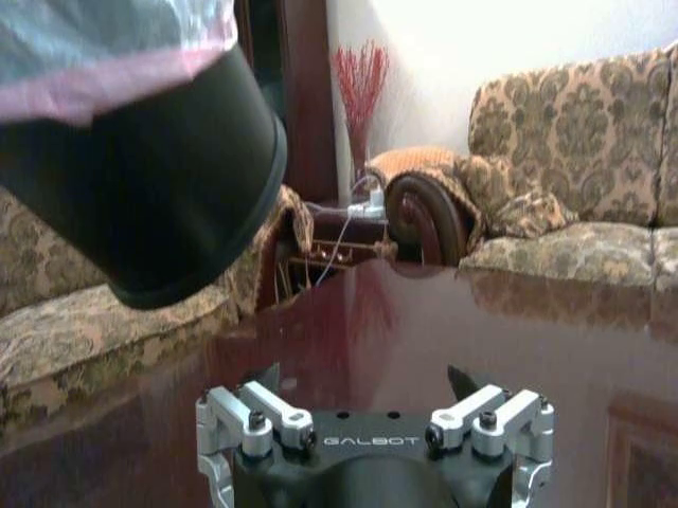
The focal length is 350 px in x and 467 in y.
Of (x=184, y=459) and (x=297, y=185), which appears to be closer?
(x=184, y=459)

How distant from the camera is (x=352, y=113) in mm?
2351

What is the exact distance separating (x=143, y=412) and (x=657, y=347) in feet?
2.141

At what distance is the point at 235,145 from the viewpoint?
0.799 ft

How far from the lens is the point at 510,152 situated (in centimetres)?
161.9

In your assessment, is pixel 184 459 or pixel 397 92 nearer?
pixel 184 459

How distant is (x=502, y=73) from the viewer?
191.7cm

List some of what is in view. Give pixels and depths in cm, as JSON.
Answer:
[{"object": "table", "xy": [424, 328], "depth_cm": 55.4}, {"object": "trash bin", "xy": [148, 181], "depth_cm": 21.5}]

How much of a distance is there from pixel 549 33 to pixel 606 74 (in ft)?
1.495

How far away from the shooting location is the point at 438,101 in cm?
217.6

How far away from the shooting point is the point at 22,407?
2.380 feet

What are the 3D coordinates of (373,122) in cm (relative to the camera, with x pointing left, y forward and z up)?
(-23.5, 251.1, 75.9)

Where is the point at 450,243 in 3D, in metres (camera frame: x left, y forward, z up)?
(-0.407, 1.277, 0.047)

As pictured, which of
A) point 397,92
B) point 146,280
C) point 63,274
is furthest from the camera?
point 397,92

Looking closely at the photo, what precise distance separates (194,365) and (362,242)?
119.6 cm

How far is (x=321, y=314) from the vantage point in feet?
2.090

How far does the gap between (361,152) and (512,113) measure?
102.1 cm

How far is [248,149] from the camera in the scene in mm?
253
